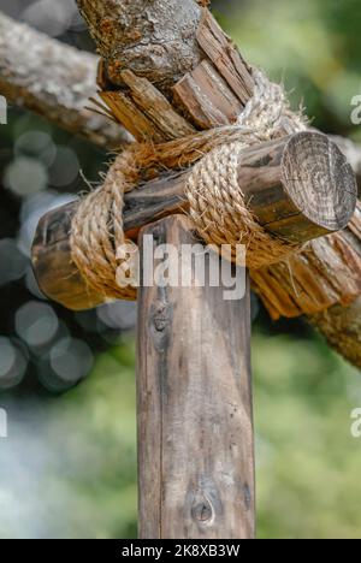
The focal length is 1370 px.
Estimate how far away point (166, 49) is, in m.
1.194
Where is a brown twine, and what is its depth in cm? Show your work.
Position in the image: (200, 193)
Endpoints: (75, 262), (301, 118)
Size in the image = √((301 − 75)² + (262 − 118)²) = 268 px
Physical size ≈ 24.2 cm
Distance = focal length × physical size ÷ size in the image = 1370 × 24.2 ÷ 268 = 123.7 cm
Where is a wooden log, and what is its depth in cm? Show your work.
Position in the image: (259, 197)
Endpoints: (33, 260), (350, 171)
Size in the image = √((350 − 33)² + (260 − 171)²) = 329 px
Physical size ≈ 27.9 cm
Distance = focal length × physical size ÷ size in the image = 1370 × 27.9 ÷ 329 = 116.2 cm
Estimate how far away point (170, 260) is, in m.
1.182
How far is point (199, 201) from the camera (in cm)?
117.6
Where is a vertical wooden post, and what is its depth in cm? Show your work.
Position in the image: (193, 408)
Endpoints: (183, 218), (200, 538)
Size in the image = √((200 − 183)² + (538 − 218)²) = 320 px
Physical size ≈ 26.7 cm
Distance = focal length × physical size ÷ size in the image = 1370 × 26.7 ÷ 320 = 114.3 cm
